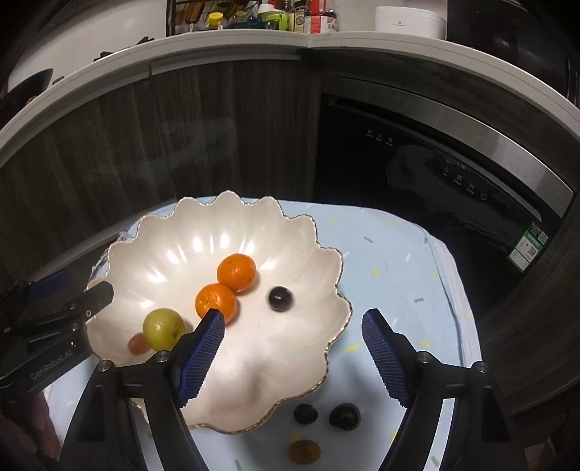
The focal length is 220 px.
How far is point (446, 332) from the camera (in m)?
0.217
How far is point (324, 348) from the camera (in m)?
0.165
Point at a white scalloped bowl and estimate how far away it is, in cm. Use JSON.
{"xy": [290, 347], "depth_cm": 20.6}
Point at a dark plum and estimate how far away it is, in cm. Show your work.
Location: (280, 297)
Endpoints: (280, 286), (280, 312)
Size in pixels = 312 - 286 = 26 px
Physical size ≈ 2.8 cm
Depth = focal length * physical size / size in pixels = 220 * 2.8 / 26 = 23.7 cm
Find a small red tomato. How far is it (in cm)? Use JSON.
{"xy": [137, 344], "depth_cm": 17.8}
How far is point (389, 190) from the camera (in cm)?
45.0
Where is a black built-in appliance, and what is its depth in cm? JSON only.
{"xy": [435, 174], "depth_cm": 33.3}
